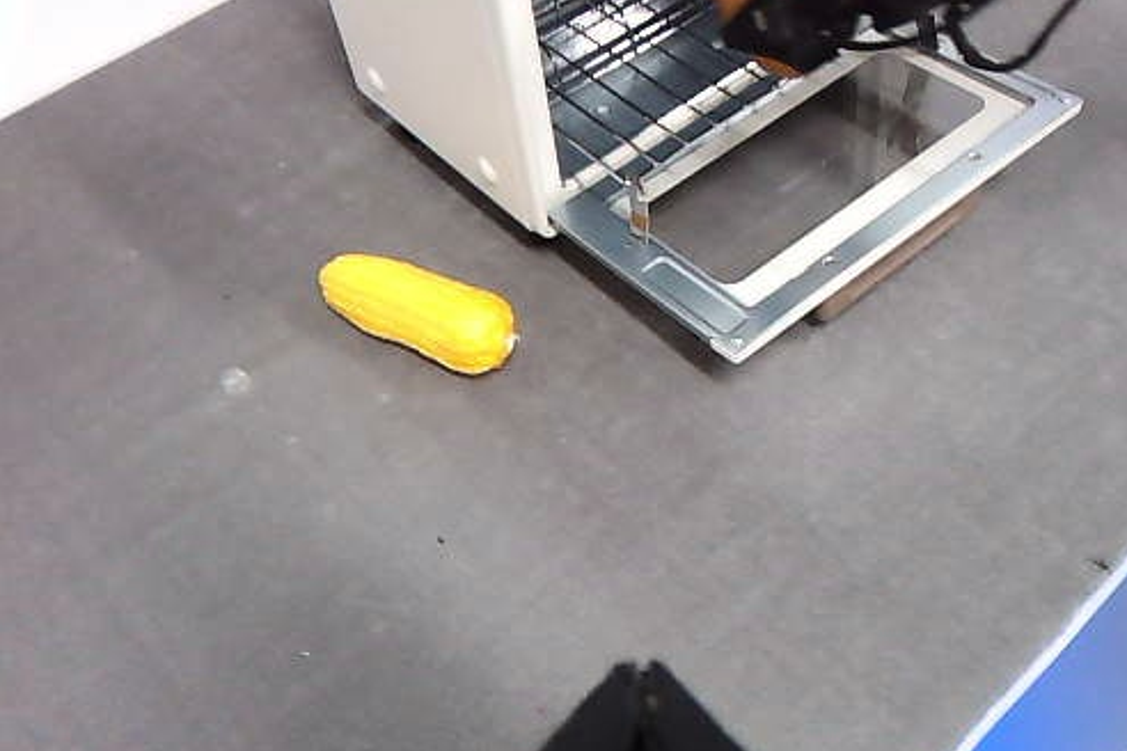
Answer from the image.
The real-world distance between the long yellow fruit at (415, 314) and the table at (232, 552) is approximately 161 millimetres.
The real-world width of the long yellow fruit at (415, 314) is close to 46 millimetres.
